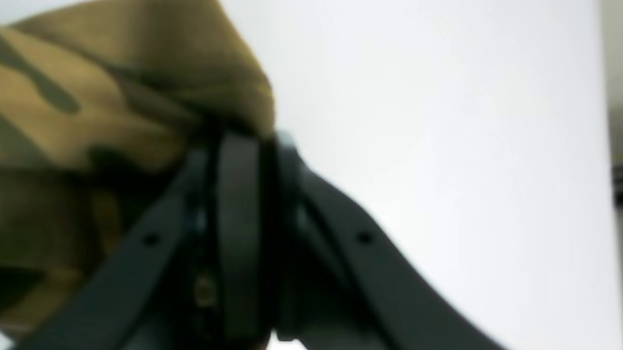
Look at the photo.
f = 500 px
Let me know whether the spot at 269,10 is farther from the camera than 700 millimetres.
No.
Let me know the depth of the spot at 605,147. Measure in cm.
46.0 centimetres.
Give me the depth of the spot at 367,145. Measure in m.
0.340 metres.
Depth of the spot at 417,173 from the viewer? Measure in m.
0.355 metres.
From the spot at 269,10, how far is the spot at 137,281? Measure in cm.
28.4 centimetres.
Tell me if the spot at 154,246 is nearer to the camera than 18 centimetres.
Yes.
